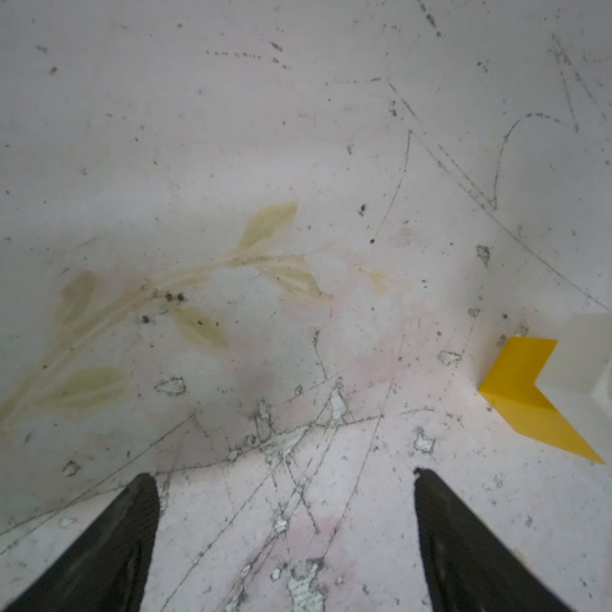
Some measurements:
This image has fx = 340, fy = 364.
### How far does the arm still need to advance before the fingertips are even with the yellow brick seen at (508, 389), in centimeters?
5.5

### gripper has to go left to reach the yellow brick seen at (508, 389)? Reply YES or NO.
NO.

